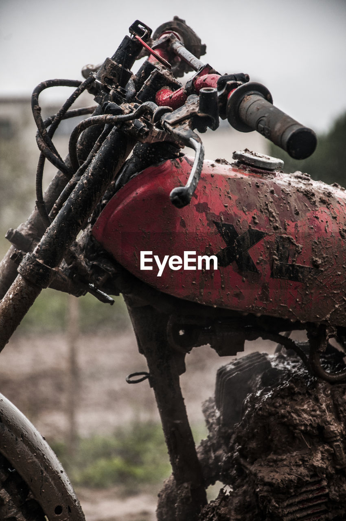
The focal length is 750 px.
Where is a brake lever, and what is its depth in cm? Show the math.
Position in the image: (190, 137)
Endpoints: (180, 207), (202, 89)
Apparent span = sqrt((202 - 180)^2 + (207 - 89)^2) = 120 px
Physical span: about 12.4 cm
Depth = focal length * physical span / apparent span = 750 * 12.4 / 120 = 77.5 cm
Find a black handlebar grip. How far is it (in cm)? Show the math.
Position in the image: (268, 120)
Endpoints: (231, 94), (313, 150)
Apparent span = sqrt((313 - 231)^2 + (150 - 94)^2) = 99 px
Physical span: about 9.7 cm
Depth = focal length * physical span / apparent span = 750 * 9.7 / 99 = 73.5 cm
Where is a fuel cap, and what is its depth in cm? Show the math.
Position in the image: (258, 160)
Endpoints: (233, 154), (283, 165)
Apparent span = sqrt((283 - 233)^2 + (165 - 154)^2) = 51 px
Physical span: about 6.8 cm
Depth = focal length * physical span / apparent span = 750 * 6.8 / 51 = 100.0 cm
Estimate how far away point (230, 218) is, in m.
0.914
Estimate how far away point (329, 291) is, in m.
0.967
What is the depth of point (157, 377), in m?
1.043
